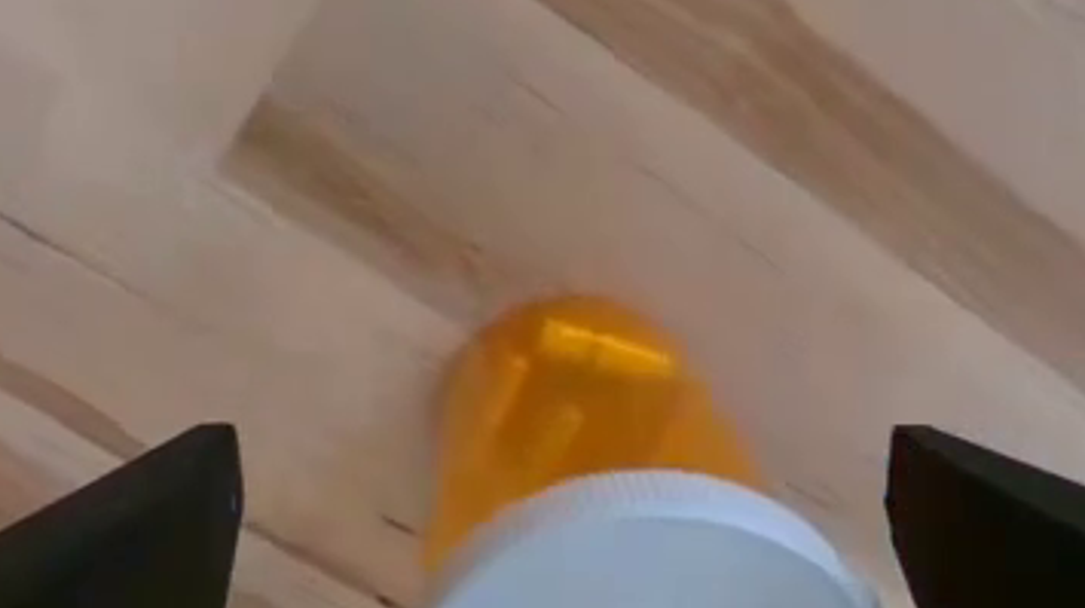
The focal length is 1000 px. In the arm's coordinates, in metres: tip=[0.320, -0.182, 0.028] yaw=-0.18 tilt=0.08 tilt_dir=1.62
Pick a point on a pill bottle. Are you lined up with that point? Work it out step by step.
Pill bottle: pixel (628, 582)
Spot straight below the gripper: (582, 460)
Offset right in the image ≈ 0.002 m
Offset up in the image ≈ 0.002 m
Image right, in the arm's axes = (cos(yaw), sin(yaw)) = (cos(-0.18), sin(-0.18)) = (0.984, -0.179)
Image up, in the arm's axes = (-sin(yaw), cos(yaw)) = (0.179, 0.984)
Move = offset right × image right + offset up × image up = 0.002 × (0.984, -0.179) + 0.002 × (0.179, 0.984) = (0.002, 0.002) m
Goal = tip + move = (0.320, -0.182) + (0.002, 0.002) = (0.322, -0.180) m
Distance to move = √(0.002² + 0.002²) = 0.003 m
Lined up (within 0.02 m)? 0.003 < 0.02, so yes
